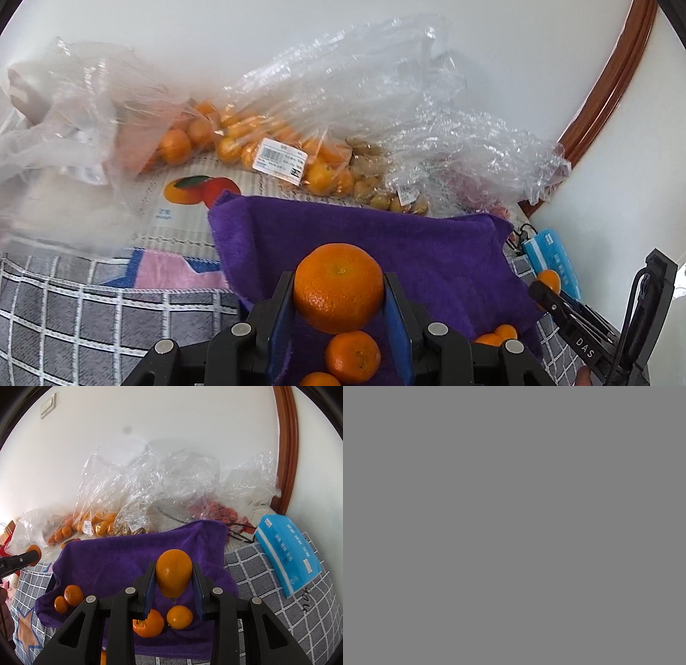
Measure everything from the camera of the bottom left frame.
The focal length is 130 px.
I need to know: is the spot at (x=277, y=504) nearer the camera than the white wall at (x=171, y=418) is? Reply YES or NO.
NO.
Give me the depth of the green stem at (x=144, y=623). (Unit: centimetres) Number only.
13.0
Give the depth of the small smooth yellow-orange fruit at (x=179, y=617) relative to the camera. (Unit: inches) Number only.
5.6
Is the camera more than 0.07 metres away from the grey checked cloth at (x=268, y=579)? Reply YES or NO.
YES.
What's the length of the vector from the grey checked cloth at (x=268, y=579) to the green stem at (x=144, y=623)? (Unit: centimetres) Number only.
20.2
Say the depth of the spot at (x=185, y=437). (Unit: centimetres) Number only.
28.6
